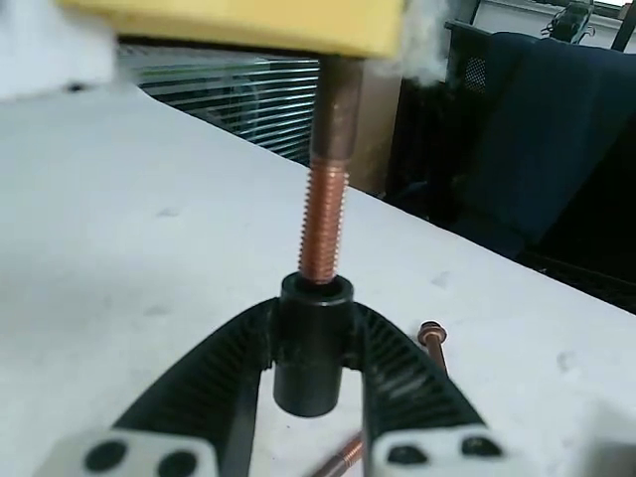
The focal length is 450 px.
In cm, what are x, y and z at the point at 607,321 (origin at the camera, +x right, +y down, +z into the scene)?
(23.6, 7.0, 37.9)

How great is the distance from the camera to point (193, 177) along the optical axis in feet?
1.55

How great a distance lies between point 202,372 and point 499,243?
18.18 inches

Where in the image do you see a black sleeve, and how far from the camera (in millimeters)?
(311,342), 117 millimeters

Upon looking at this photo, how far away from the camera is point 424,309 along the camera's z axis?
349 mm

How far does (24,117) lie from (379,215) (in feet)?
1.40

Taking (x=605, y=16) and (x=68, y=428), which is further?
(x=605, y=16)

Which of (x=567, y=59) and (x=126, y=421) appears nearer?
(x=126, y=421)

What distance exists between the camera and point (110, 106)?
607 mm

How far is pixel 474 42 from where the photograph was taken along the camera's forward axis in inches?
20.35

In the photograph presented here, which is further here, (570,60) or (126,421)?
(570,60)

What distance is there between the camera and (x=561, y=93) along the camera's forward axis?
44.8 centimetres

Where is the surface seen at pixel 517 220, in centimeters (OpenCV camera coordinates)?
(20.6, -2.0, 48.7)

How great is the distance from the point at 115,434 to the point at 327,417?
0.625 ft

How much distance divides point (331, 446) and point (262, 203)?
0.27 meters

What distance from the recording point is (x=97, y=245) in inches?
13.64

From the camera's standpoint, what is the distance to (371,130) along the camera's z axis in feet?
4.90

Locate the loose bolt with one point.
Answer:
(434,342)

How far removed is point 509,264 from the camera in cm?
43.1
